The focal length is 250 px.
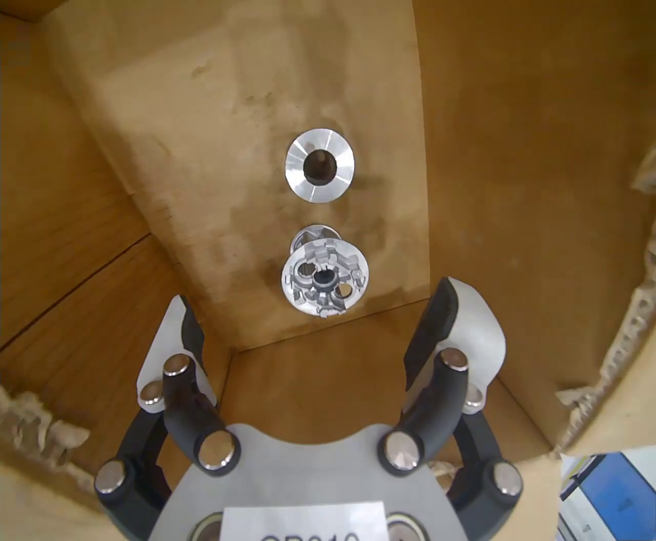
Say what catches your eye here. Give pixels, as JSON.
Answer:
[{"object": "shiny ring", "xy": [319, 165]}]

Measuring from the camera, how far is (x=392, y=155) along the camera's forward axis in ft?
0.655

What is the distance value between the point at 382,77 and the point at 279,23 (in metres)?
0.077

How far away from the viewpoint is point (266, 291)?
0.247m

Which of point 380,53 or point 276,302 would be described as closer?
point 380,53

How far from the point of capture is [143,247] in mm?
198

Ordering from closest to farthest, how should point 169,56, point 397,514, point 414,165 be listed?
1. point 397,514
2. point 169,56
3. point 414,165

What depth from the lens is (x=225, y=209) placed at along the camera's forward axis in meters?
0.204

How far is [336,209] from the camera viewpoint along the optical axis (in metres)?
0.216

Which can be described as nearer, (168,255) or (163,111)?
(163,111)

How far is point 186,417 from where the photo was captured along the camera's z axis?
2.63 inches

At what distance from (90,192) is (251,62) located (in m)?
0.141

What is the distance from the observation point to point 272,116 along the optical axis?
6.92 inches

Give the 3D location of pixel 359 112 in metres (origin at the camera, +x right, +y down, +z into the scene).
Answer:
(0.027, -0.120, 0.181)

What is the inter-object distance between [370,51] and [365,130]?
5.1 centimetres

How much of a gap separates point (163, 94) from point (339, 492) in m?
0.233

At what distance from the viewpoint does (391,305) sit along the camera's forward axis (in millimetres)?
273

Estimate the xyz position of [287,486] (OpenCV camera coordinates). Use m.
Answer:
(-0.009, 0.054, 0.062)
